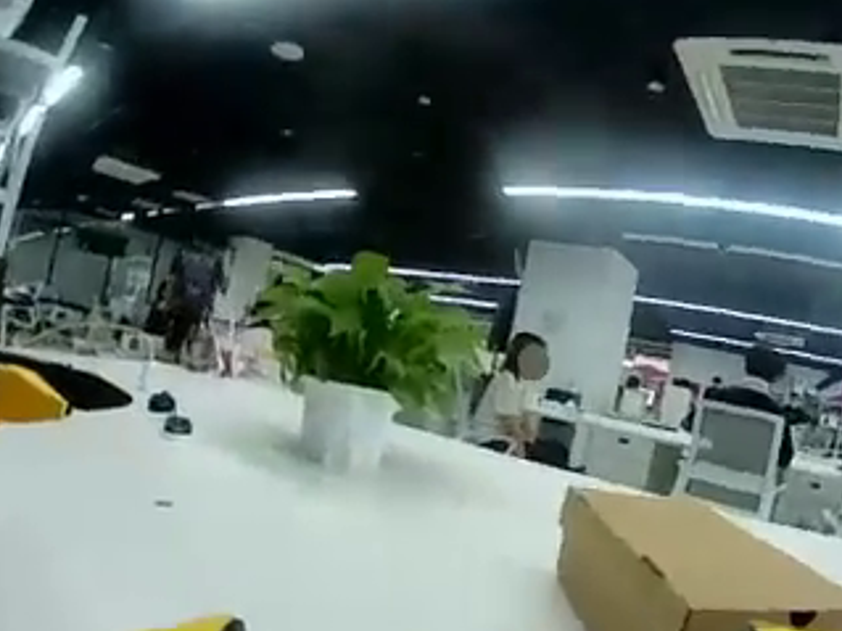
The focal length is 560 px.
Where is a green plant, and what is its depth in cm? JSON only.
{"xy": [352, 323], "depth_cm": 78.4}
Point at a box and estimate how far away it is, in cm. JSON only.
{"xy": [661, 574], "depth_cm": 31.4}
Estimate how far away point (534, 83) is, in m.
2.805
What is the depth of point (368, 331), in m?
0.813
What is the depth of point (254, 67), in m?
2.965
